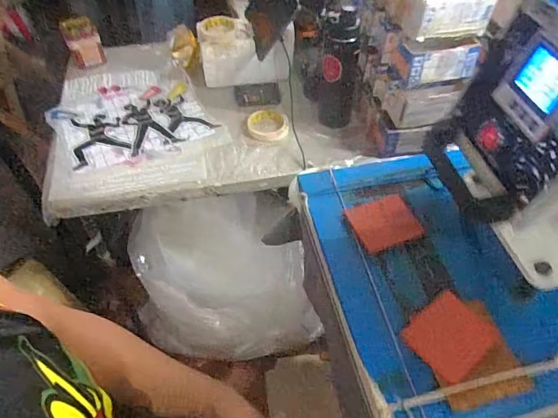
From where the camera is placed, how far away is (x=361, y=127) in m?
1.041

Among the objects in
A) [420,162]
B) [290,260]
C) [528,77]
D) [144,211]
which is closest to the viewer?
[528,77]

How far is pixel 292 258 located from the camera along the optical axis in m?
1.136

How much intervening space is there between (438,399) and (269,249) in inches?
30.98

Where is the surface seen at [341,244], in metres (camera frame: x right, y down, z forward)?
(0.091, 0.052, 0.627)

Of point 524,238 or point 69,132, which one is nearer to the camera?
point 524,238

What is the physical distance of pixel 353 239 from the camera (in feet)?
2.032

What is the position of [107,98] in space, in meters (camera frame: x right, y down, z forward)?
(-0.449, -0.292, 1.165)

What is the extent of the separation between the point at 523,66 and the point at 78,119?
3.309 ft

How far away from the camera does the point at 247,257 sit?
1245mm

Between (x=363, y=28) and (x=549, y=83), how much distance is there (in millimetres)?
829

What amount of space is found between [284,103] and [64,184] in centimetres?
56.8

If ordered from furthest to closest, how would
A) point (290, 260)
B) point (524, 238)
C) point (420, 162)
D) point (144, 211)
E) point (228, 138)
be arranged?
point (144, 211) > point (290, 260) > point (228, 138) > point (420, 162) > point (524, 238)

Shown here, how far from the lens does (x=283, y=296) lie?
1169mm

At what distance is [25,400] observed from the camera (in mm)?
247

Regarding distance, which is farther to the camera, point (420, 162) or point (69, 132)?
point (69, 132)

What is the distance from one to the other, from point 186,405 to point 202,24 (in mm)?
977

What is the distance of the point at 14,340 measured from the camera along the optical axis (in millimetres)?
266

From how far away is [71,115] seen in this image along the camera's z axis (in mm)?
1103

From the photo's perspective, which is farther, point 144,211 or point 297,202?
point 144,211

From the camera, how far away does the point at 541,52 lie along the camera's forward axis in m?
0.361

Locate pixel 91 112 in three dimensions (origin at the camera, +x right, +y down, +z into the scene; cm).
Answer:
(-48.8, -25.4, 115.8)

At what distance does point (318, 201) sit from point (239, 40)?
2.088 ft
